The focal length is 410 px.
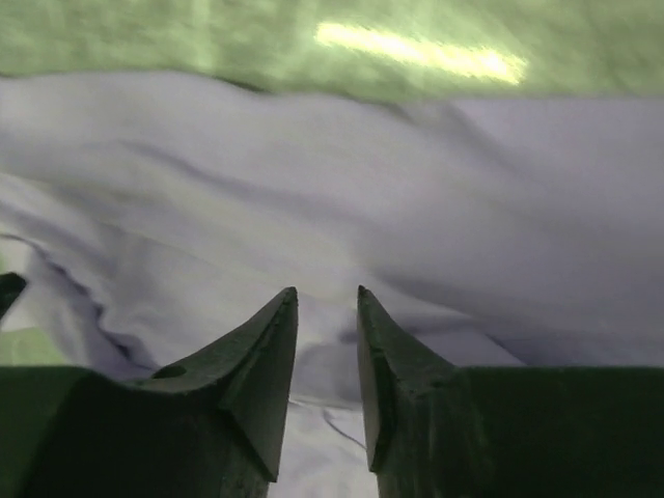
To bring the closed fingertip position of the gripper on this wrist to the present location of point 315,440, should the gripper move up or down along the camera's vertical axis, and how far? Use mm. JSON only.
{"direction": "down", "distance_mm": 94}

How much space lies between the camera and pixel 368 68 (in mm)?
150

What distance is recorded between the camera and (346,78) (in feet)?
0.513

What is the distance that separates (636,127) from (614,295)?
0.051 metres

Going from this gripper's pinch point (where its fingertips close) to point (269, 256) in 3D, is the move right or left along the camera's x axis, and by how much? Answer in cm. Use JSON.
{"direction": "left", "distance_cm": 3.1}

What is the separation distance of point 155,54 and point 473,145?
16.8cm

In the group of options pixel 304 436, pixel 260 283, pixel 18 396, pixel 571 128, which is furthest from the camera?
pixel 304 436

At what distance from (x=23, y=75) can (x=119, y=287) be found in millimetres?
160

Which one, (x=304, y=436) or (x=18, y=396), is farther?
(x=304, y=436)

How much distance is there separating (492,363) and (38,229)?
0.373 m

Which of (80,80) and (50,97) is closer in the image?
(80,80)

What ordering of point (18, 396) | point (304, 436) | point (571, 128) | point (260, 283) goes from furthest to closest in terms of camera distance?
point (304, 436) > point (260, 283) > point (571, 128) > point (18, 396)

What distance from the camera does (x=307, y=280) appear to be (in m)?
0.200

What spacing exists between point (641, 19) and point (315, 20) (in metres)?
0.105

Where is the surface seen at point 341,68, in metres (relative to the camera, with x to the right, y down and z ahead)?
(0.001, -0.068, 0.156)

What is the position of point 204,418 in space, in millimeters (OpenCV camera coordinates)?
(-17, 21, 50)

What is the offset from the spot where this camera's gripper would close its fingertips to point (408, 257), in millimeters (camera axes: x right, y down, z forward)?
(33, -14, 16)

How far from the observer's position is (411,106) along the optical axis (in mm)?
147

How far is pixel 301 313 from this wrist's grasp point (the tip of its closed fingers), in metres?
0.064

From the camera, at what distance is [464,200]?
144 millimetres

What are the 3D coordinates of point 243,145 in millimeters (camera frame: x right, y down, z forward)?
(-46, -48, 194)

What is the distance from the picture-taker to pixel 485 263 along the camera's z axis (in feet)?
0.483

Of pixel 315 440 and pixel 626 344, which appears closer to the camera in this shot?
pixel 626 344

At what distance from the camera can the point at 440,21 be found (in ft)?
0.435

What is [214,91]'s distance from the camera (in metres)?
0.193

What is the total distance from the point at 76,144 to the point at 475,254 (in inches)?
10.56

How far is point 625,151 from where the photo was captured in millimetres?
115
